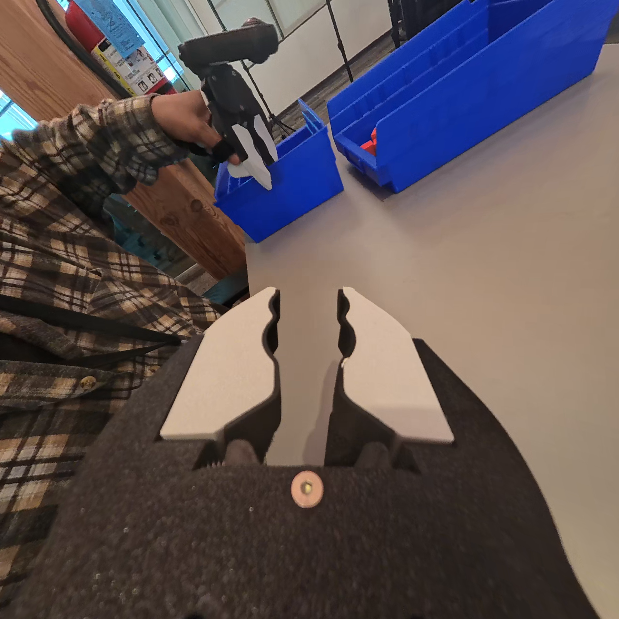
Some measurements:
Query: Between the surface at x=147, y=91 and the surface at x=99, y=137, what's the distance?
Options: 39.1cm | 77.8cm | 154.8cm | 19.7cm
Result: 39.1cm
Query: Given the surface at x=147, y=91 and the surface at x=260, y=11, return the one closer to the camera.
Options: the surface at x=147, y=91 | the surface at x=260, y=11
Result: the surface at x=147, y=91
Query: Which one is less deep in the scene, the surface at x=138, y=378 or the surface at x=513, y=528?
Options: the surface at x=513, y=528 | the surface at x=138, y=378
Result: the surface at x=513, y=528
Query: quick q: the surface at x=282, y=349 farther from cam than the surface at x=99, y=137?
Options: Yes | No
Result: No
